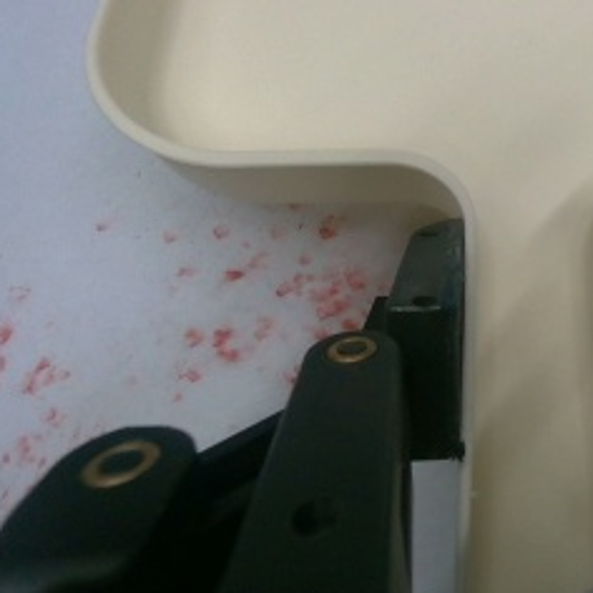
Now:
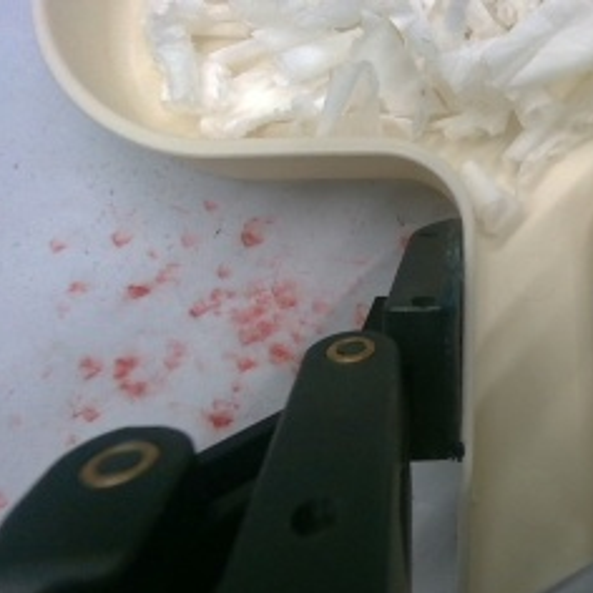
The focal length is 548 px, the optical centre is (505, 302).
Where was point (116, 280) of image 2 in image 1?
[217, 266]
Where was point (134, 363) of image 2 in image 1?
[229, 334]
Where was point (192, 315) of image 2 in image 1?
[278, 295]
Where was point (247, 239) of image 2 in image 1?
[324, 233]
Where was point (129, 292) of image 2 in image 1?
[227, 276]
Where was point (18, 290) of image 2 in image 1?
[138, 273]
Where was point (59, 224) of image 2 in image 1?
[171, 221]
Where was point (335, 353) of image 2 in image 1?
on the gripper
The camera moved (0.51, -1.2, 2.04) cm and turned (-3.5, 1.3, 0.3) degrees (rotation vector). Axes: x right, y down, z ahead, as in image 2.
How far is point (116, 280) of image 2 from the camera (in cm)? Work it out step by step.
Same point in image 1: (217, 266)
Lens distortion: small
Corrected for the turn = (217, 266) rotated by (3.5, -1.3, -0.3) degrees = (199, 233)
Disparity in x = 199 − 116 = 83 px
Pixels from centre = 199 − 505 = -306 px
Depth = (focal length × move right − pixels from centre × move ahead) / disparity = (548 × 0.51 − (-306) × 2.04) / 83 = (279.48 − (-624.24)) / 83 = 903.72 / 83 = 10.9 cm
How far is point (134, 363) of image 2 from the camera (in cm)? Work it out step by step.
Same point in image 1: (229, 334)
Lens distortion: small
Corrected for the turn = (229, 334) rotated by (3.5, -1.3, -0.3) degrees = (214, 302)
Disparity in x = 214 − 134 = 80 px
Pixels from centre = 214 − 505 = -291 px
Depth = (focal length × move right − pixels from centre × move ahead) / disparity = (548 × 0.51 − (-291) × 2.04) / 80 = (279.48 − (-593.64)) / 80 = 873.12 / 80 = 10.9 cm
